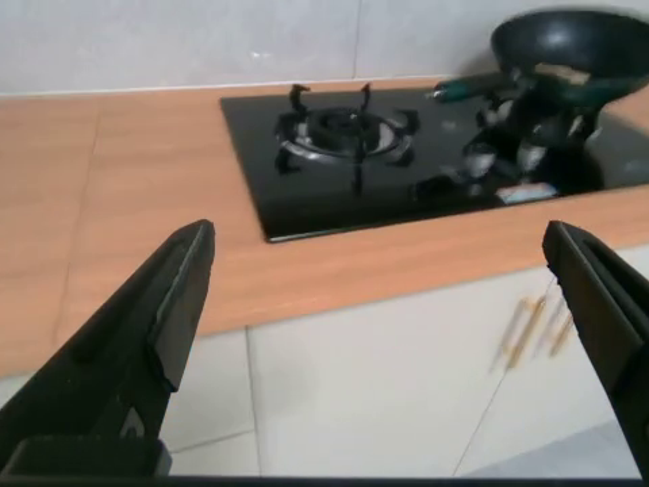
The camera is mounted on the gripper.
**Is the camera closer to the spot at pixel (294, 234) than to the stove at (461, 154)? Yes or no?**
yes

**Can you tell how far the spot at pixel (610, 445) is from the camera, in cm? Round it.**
The camera is 112 cm from the spot at pixel (610, 445).

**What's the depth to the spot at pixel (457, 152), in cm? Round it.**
Around 67 cm.

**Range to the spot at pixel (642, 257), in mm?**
Approximately 570 mm.

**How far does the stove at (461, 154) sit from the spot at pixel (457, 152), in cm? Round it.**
Approximately 1 cm.

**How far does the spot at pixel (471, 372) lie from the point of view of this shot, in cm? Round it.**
It's 70 cm away.

